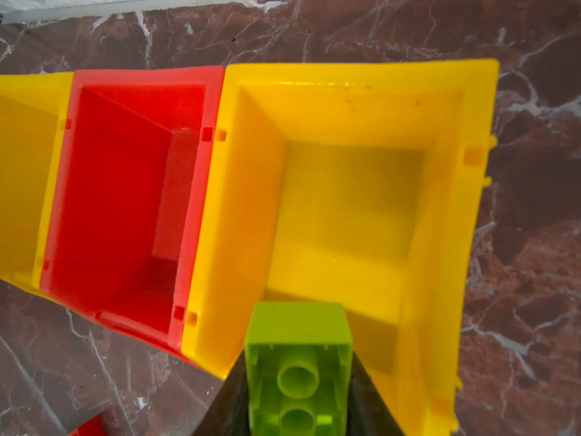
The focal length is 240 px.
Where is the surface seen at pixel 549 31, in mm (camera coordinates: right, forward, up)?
(158, 148, 106)

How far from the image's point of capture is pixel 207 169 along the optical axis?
12.9 centimetres

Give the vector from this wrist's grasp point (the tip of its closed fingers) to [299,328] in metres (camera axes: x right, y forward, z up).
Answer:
(0.002, -0.019, 0.019)

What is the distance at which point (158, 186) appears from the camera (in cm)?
23.1

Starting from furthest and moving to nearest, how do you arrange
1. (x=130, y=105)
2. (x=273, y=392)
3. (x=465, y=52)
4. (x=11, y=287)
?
(x=11, y=287) → (x=130, y=105) → (x=465, y=52) → (x=273, y=392)

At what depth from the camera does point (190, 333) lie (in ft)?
0.411

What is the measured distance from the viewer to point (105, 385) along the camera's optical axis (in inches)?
9.91

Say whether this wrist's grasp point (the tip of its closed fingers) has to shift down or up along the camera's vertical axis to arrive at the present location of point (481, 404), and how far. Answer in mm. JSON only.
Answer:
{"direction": "down", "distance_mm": 57}

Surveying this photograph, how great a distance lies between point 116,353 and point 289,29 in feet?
1.075

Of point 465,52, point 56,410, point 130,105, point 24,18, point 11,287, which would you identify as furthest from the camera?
point 24,18

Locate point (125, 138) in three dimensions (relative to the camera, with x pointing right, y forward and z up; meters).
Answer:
(-0.130, 0.196, 0.058)

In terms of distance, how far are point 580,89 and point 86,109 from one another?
0.309 metres

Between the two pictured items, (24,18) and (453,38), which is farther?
(24,18)

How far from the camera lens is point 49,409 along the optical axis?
27.8 cm

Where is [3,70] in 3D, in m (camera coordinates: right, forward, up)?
(-0.394, 0.344, 0.190)

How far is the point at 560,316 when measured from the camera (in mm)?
139

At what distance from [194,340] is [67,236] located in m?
0.121

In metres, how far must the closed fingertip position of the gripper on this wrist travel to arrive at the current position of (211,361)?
0.060

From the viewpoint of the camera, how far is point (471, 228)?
9.1 centimetres

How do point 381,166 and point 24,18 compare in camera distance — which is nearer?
point 381,166

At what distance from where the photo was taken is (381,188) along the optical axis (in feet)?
0.564

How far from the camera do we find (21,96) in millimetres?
211

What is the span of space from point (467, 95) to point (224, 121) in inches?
4.21

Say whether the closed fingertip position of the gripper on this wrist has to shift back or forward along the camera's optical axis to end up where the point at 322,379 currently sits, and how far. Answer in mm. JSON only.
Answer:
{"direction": "back", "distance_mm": 20}

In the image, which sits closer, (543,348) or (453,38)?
(543,348)

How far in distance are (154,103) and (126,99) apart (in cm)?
2.2

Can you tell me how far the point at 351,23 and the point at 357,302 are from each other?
7.69 inches
